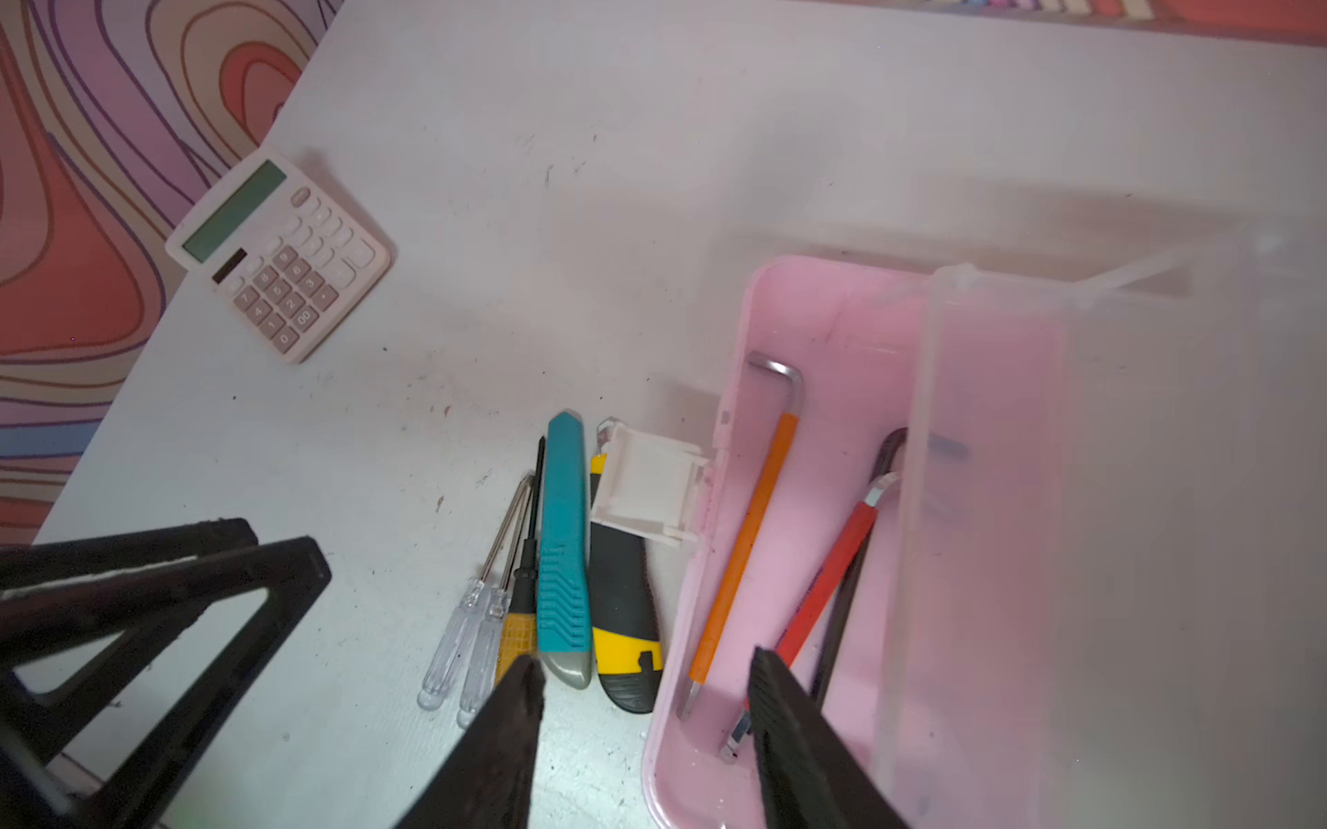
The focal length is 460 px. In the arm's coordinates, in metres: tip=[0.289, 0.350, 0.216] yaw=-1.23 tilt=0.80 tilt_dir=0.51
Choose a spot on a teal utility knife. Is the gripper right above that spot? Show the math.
Teal utility knife: pixel (564, 594)
Going straight down, the gripper lands at: (680, 620)
Error right in the picture ≈ -0.074 m
Error up in the picture ≈ 0.008 m
Picture right, in the arm's axes = (cos(yaw), sin(yaw)) = (cos(-1.23), sin(-1.23)) = (0.334, -0.942)
Picture up, in the arm's axes = (-sin(yaw), cos(yaw)) = (0.942, 0.334)
Move = error right · picture right + error up · picture up = -0.074 · (0.334, -0.942) + 0.008 · (0.942, 0.334) = (-0.017, 0.072) m
Goal = tip + move = (0.289, 0.350) + (-0.017, 0.072) = (0.272, 0.422) m
Length of the move = √((-0.017)² + 0.072²) = 0.074 m
Lined up (within 0.02 m)? 0.074 ≥ 0.02, so no
